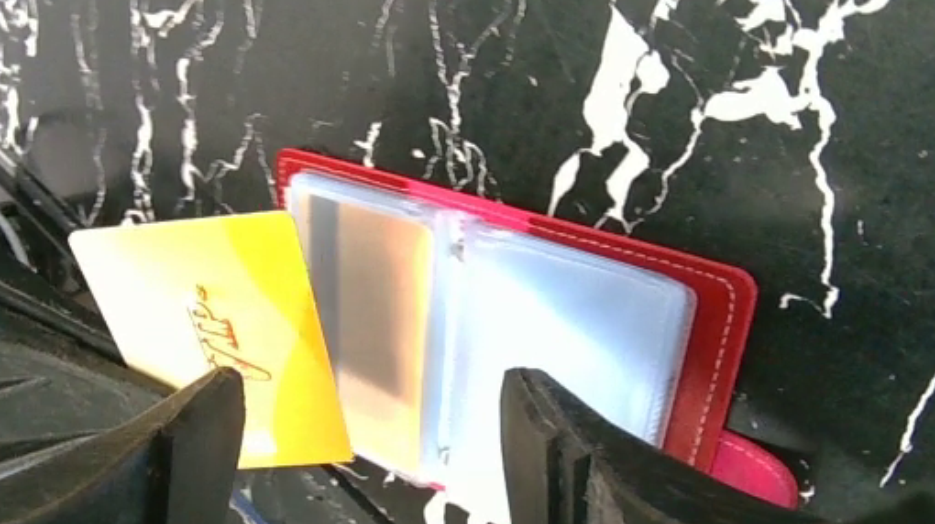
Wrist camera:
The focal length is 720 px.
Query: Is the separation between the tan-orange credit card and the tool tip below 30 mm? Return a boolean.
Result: False
